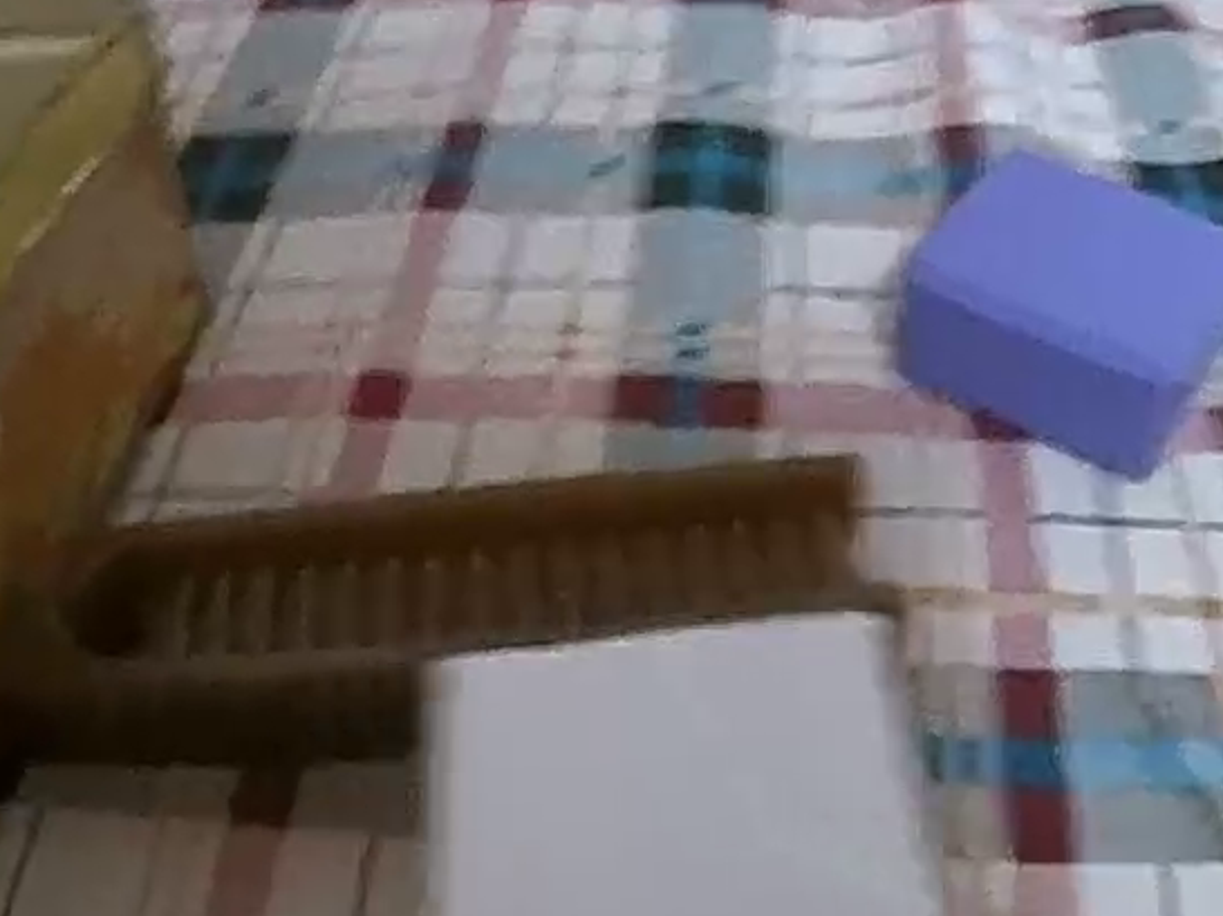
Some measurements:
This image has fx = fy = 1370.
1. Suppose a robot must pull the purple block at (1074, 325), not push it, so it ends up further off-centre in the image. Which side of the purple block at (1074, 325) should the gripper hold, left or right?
Right
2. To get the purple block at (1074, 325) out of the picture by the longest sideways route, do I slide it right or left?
Left
